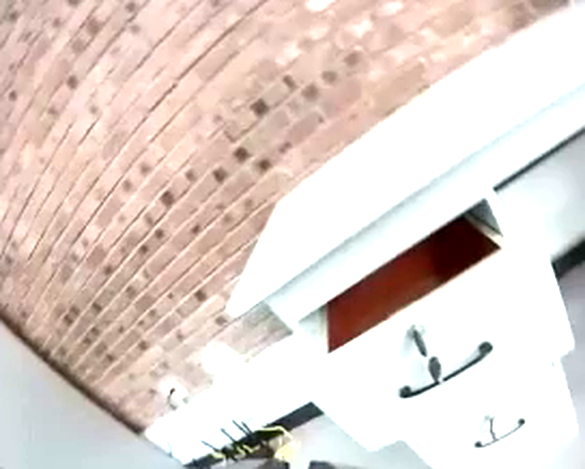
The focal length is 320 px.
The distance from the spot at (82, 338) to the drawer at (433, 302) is 1405 millimetres.
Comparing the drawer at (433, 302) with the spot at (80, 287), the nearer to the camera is the drawer at (433, 302).
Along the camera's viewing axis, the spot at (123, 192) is 990 millimetres out.
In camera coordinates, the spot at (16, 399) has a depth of 959 millimetres.
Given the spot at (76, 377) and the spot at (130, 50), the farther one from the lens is the spot at (76, 377).
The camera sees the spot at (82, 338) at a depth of 1189 millimetres.
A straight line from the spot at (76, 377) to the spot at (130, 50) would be 1372 millimetres long.
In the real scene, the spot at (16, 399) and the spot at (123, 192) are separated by 955 millimetres, point to point.
